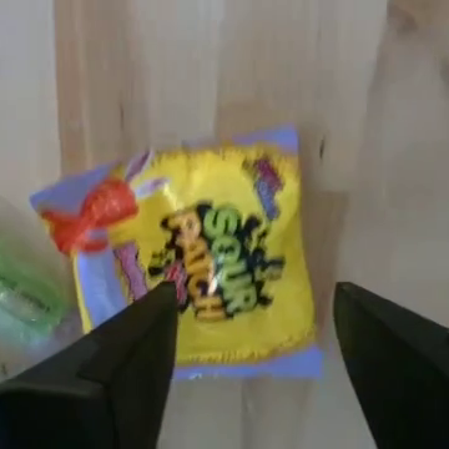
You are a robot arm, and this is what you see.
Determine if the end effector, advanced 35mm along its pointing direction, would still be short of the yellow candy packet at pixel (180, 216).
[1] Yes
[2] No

[2] No

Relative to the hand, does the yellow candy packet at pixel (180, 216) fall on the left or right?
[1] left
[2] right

[1] left

